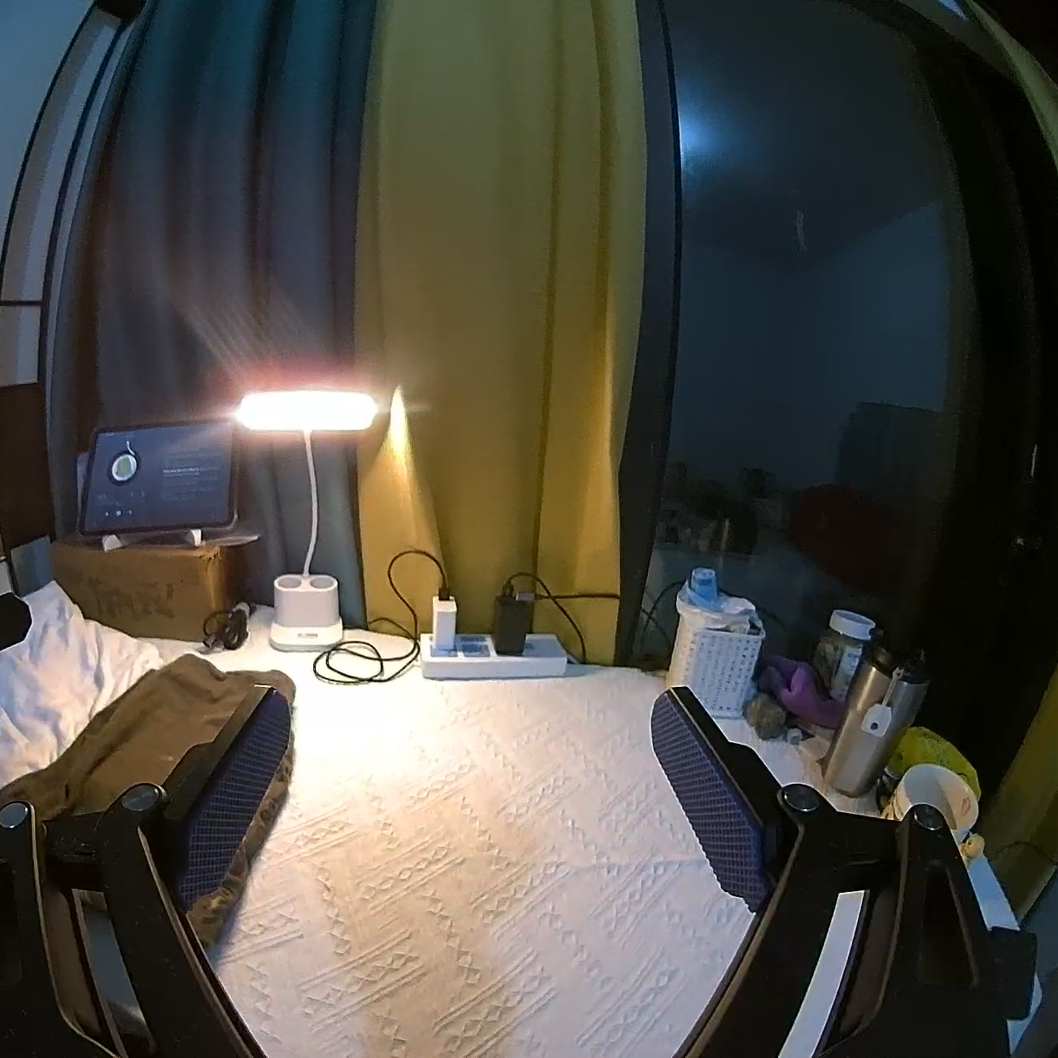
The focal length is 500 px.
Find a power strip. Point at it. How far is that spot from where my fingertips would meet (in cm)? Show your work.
Where the fingertips would meet: pixel (474, 689), depth ≈ 12.9 cm
Power strip: pixel (473, 659), depth ≈ 60.8 cm
Ahead = object depth - fingertip depth = 60.8 - 12.9 = 47.9 cm
Right of the fingertips ≈ 0.2 cm
Down from the fingertips ≈ 9.6 cm
Total distance = sqrt(ahead^2 + right^2 + down^2) = sqrt(47.9^2 + 0.2^2 + 9.6^2) = 48.9 cm
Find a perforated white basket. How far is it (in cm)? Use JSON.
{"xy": [712, 662], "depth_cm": 51.1}
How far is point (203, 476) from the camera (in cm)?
61.6
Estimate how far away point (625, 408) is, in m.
0.488
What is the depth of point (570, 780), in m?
0.440
